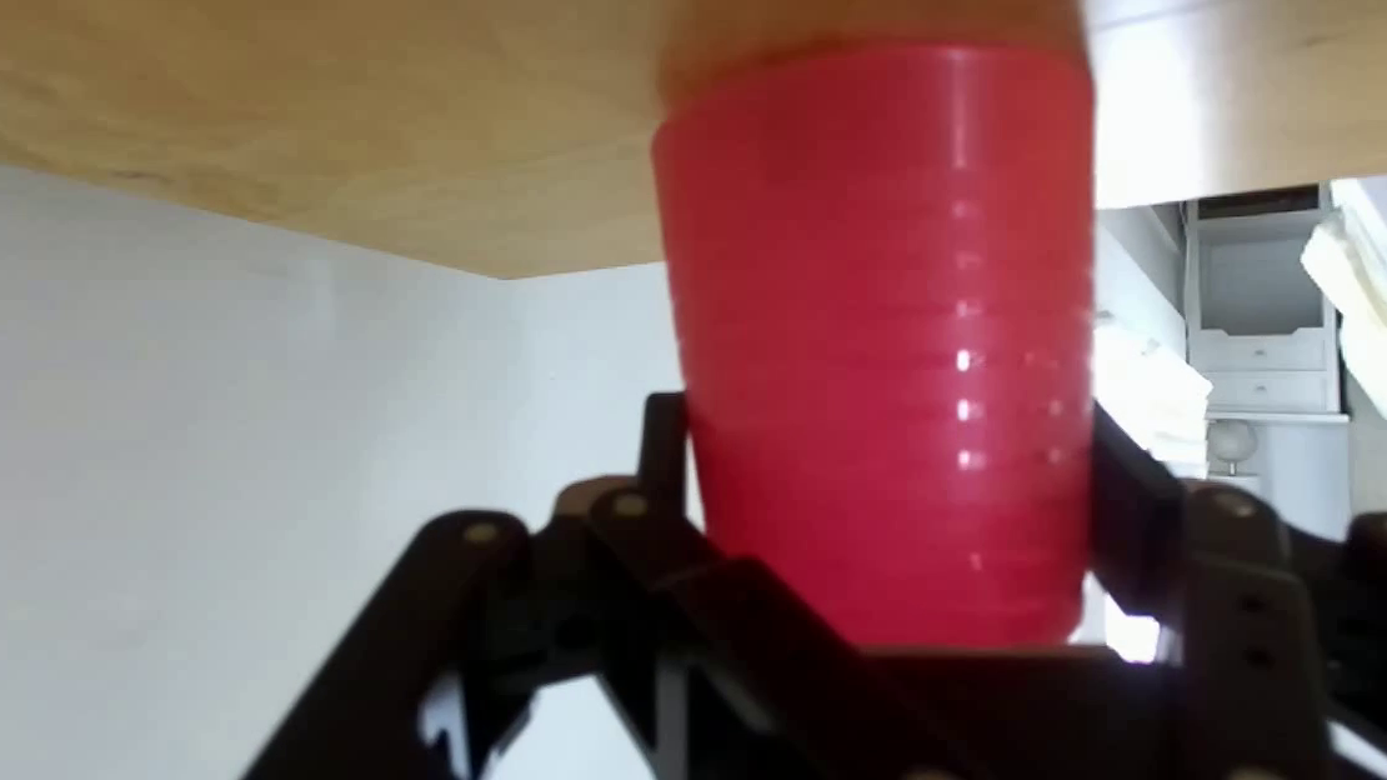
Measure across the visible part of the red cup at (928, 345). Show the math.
True span ≈ 6.2 cm
Endpoints: (680, 347), (1090, 344)
Span in pixels = sqrt((1090 - 680)^2 + (347 - 344)^2) = 410 px
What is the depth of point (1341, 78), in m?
0.132
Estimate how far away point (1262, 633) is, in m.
0.089
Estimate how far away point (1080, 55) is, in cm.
12.7
